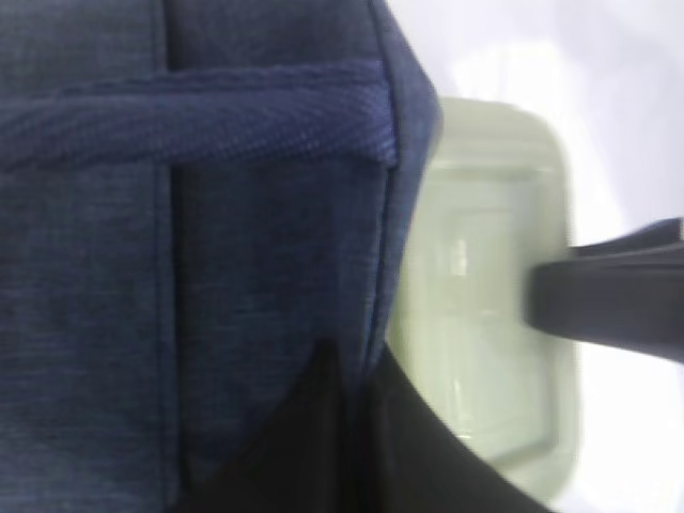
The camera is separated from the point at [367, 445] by three inches.
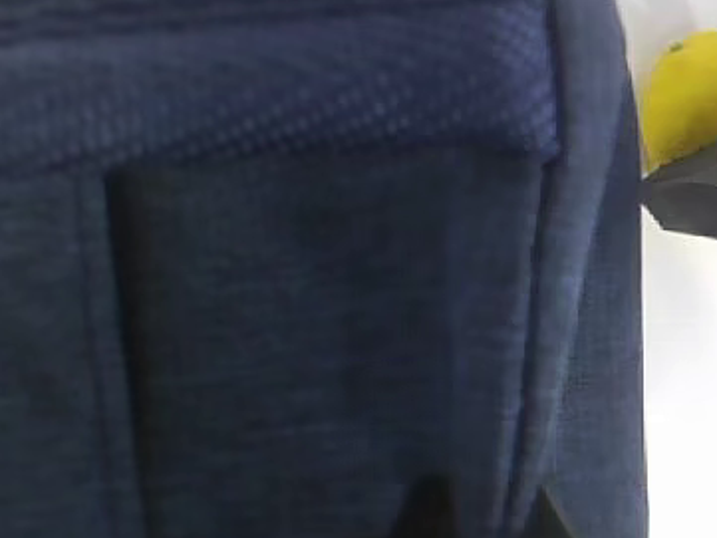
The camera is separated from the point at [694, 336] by sixteen inches.
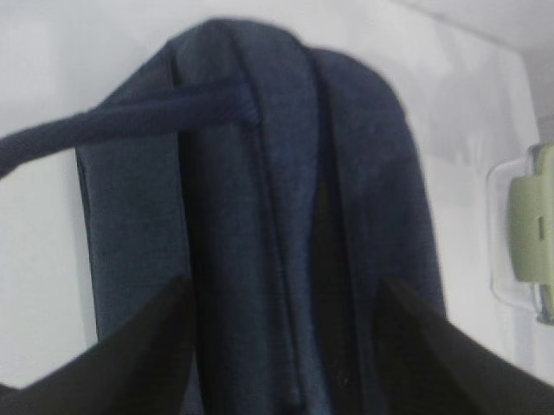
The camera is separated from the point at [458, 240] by twenty-four inches.
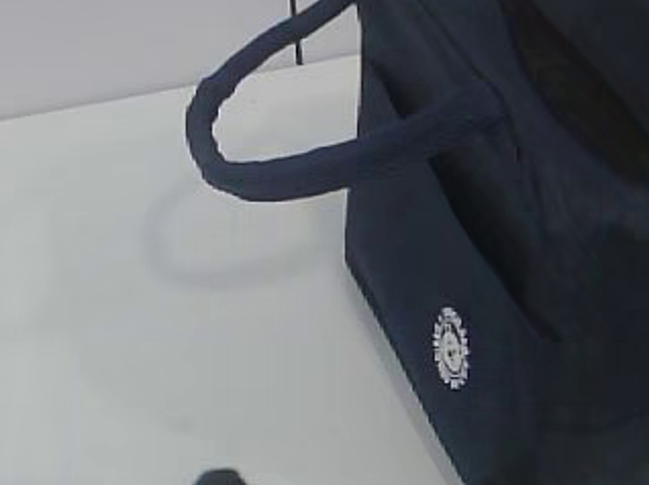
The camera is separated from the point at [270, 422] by nineteen inches.
